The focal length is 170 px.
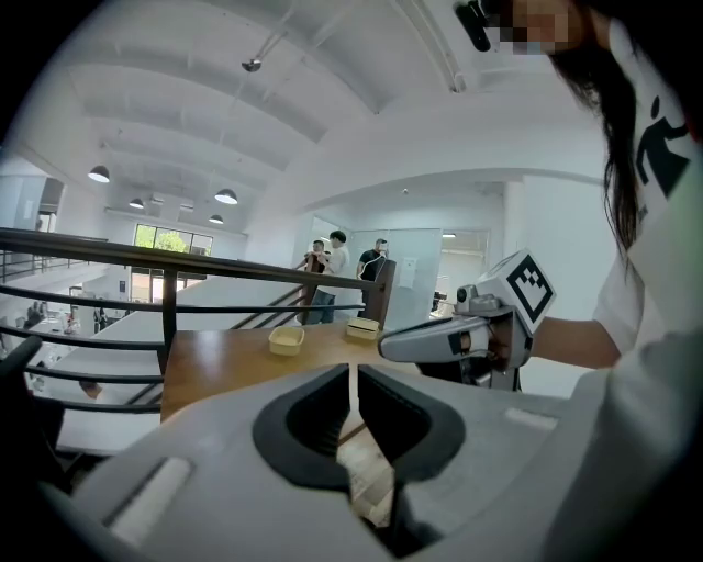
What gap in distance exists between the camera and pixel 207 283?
1.631 m

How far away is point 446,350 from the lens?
130 millimetres

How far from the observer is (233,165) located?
9.903 feet

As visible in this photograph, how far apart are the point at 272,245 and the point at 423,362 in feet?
14.090

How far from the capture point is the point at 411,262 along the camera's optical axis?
3.351 m

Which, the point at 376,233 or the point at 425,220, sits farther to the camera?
the point at 376,233

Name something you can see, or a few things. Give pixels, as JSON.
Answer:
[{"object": "dark metal railing", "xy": [168, 313]}]

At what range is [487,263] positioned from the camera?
2452 millimetres

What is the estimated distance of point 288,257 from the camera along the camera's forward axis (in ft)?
10.778

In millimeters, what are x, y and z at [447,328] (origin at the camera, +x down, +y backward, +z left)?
(42, -135, -85)

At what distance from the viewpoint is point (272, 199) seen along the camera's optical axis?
3.772m

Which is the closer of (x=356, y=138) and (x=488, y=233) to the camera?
(x=356, y=138)

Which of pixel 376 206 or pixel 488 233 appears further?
pixel 376 206

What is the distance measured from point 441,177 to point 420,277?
2150mm

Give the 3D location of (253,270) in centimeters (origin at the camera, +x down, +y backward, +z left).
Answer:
(-5.7, -72.5, 47.8)

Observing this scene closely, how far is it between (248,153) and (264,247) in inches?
93.35

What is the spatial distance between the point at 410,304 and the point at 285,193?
3659 mm

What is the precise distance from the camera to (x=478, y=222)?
2564mm
